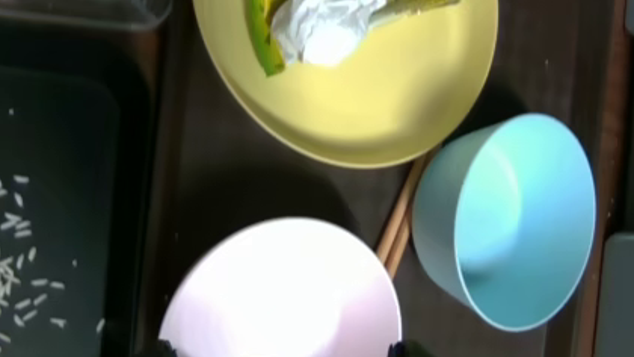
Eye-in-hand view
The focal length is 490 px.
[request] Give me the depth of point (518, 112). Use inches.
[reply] About 13.5 inches
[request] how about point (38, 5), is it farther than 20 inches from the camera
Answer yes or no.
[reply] No
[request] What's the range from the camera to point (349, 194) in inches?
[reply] About 11.3 inches
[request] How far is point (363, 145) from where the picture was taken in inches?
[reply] About 11.1 inches
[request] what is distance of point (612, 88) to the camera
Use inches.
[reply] About 15.2 inches
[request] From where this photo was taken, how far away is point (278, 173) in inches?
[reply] About 10.5 inches
